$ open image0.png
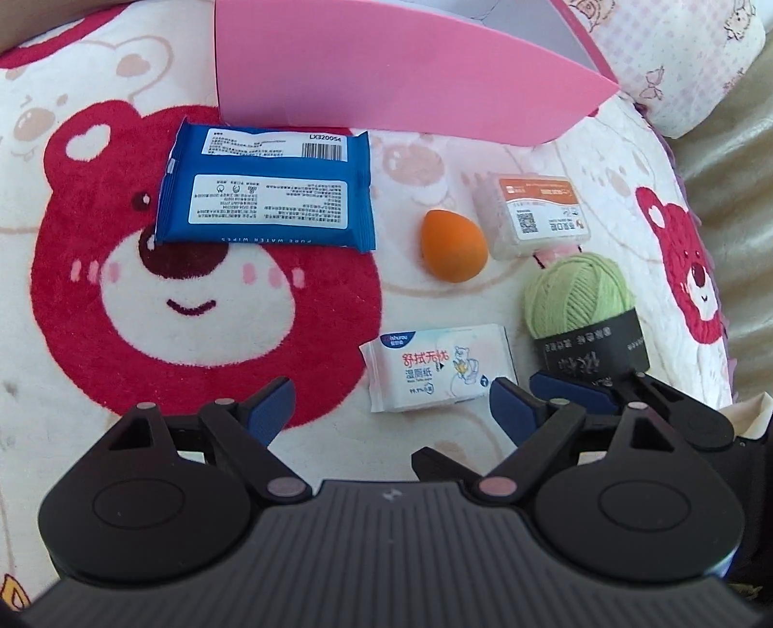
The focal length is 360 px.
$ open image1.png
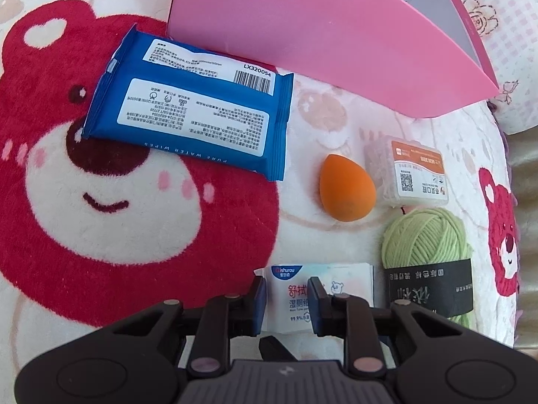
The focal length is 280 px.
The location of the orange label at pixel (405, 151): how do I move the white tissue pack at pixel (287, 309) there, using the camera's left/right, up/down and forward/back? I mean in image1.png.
10.2 cm right / 10.9 cm up / 6.7 cm forward.
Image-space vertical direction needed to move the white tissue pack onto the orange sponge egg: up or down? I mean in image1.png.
Up.
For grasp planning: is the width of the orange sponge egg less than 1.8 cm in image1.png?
Nope.
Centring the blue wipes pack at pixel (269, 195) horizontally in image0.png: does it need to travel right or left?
Right.
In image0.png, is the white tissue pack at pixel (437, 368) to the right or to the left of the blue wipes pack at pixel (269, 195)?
Right.
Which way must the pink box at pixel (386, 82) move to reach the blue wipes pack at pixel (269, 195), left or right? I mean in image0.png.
Left.
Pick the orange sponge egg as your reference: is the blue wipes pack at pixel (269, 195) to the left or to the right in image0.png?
Left.
